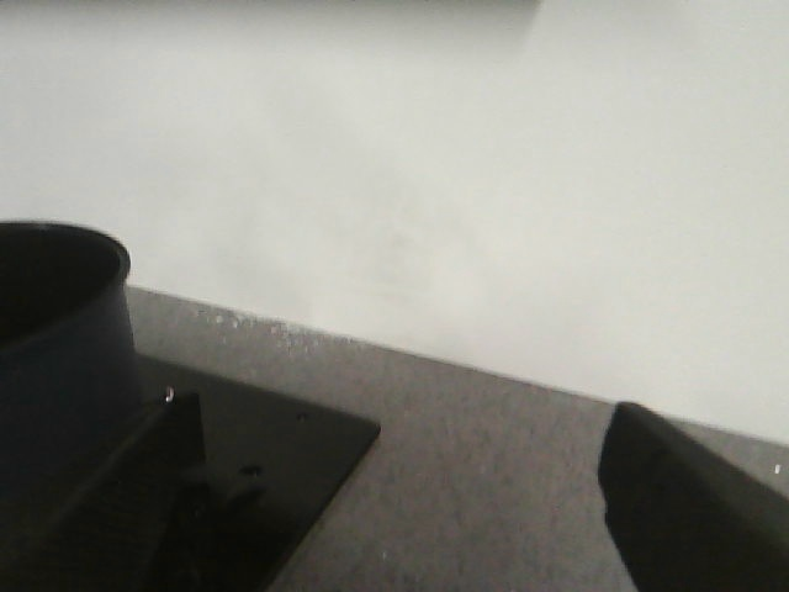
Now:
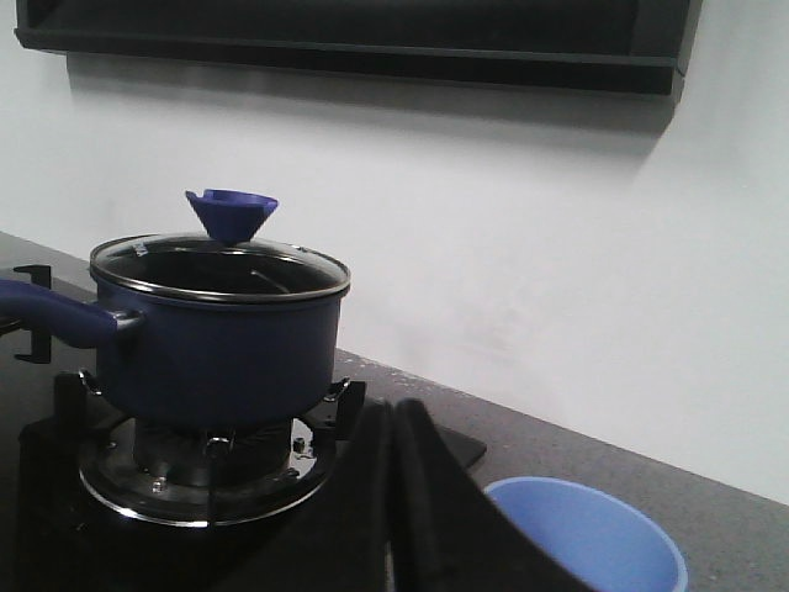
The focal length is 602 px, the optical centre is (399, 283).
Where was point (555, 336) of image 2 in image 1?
[455, 266]
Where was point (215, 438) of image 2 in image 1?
out of view
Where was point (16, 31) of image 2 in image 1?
out of view
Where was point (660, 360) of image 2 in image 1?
[580, 284]
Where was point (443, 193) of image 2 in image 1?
[292, 95]
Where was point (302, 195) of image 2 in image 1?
[118, 115]
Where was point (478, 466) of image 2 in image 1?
[369, 459]
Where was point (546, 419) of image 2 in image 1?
[457, 362]
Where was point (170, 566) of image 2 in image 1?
out of view
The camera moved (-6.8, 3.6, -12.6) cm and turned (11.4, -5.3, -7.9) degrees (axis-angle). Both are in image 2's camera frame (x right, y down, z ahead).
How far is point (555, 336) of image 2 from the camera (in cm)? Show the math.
Same point in image 1: (455, 266)
Lens distortion: small
With the camera's turn undone = (455, 266) rotated by (-11.4, 5.3, 7.9) degrees = (507, 399)
Parallax in y = 399 − 336 = 63 px
Pixels from centre = 399 − 283 = 116 px
Depth = (focal length × move down − pixels from centre × move ahead) / parallax = (602 × 3.6 − 116 × (-12.6)) / 63 = (2167.2 − (-1461.6)) / 63 = 3628.8 / 63 = 57.6 cm
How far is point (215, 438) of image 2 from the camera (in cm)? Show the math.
Same point in image 1: out of view, so can't triangulate
Depth by eye ≈ 36.5 cm
